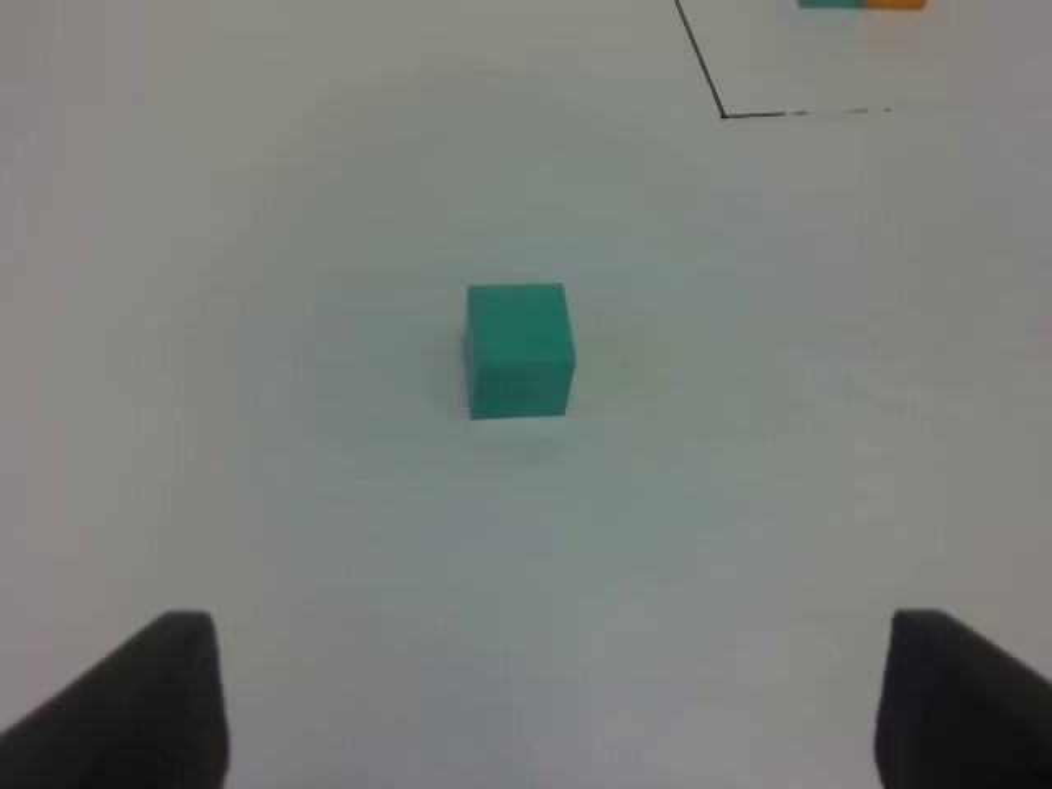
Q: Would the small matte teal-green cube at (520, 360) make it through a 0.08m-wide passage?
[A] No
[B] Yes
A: B
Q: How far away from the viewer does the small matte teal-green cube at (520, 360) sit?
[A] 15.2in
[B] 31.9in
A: A
